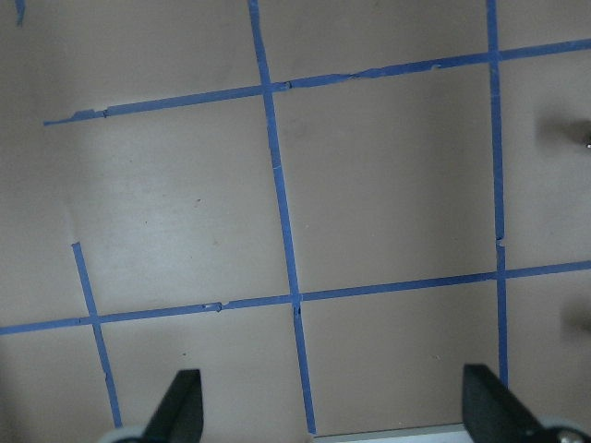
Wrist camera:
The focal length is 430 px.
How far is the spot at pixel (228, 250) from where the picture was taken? It's 49.8 centimetres away.
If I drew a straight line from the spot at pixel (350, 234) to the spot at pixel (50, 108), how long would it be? About 36.0 centimetres.
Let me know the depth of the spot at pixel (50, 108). About 47.0 centimetres from the camera.
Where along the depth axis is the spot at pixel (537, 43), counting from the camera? Depth: 44.0 centimetres.
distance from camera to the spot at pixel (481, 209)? It's roughly 47.9 centimetres from the lens.
